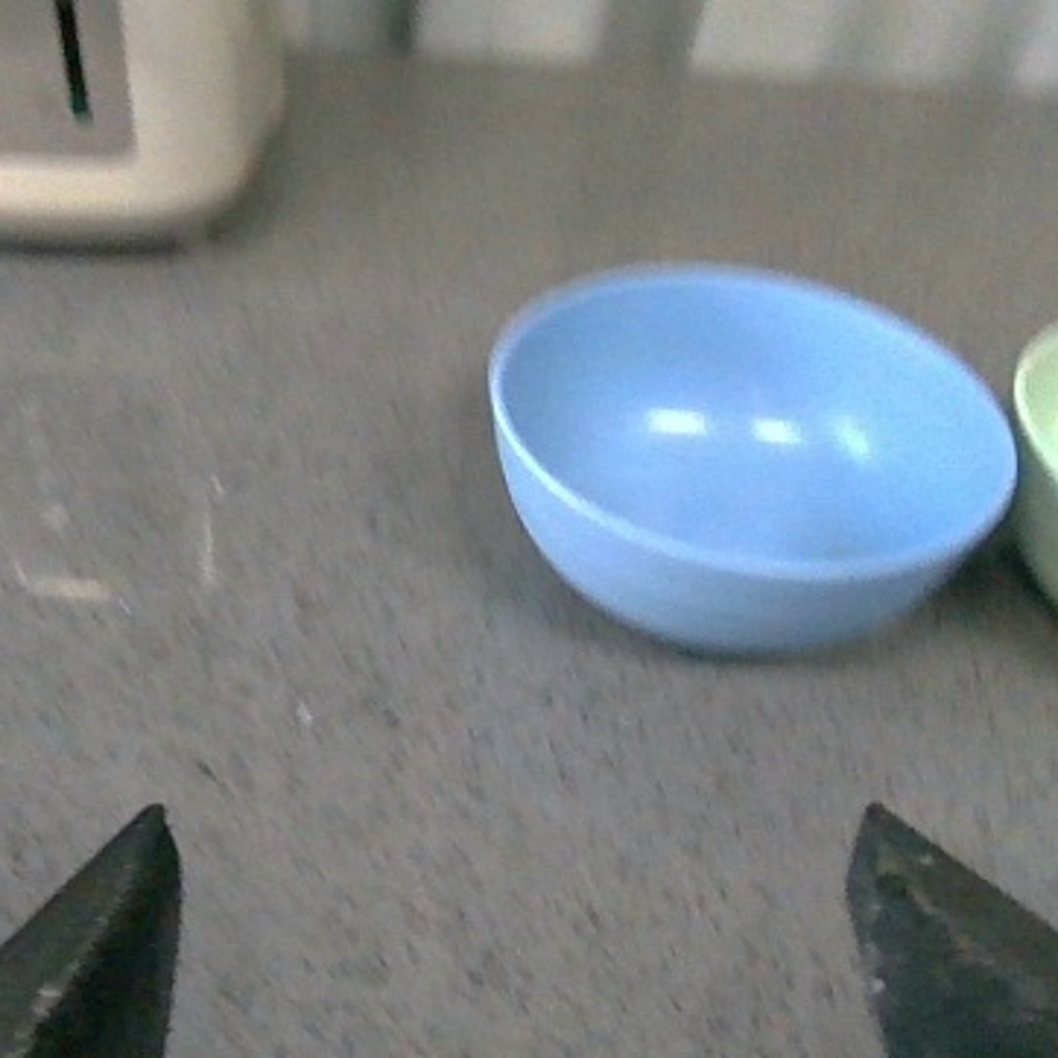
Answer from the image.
Q1. With the wrist camera held in place, toward which side should the blue bowl seen at (755,466) be moved to centre it horizontally in the image?
A1. left

Q2. Is the blue bowl seen at (755,466) narrow enough to be grasped by fingers that can open only to 0.16 m? Reply YES or NO.
A2. YES

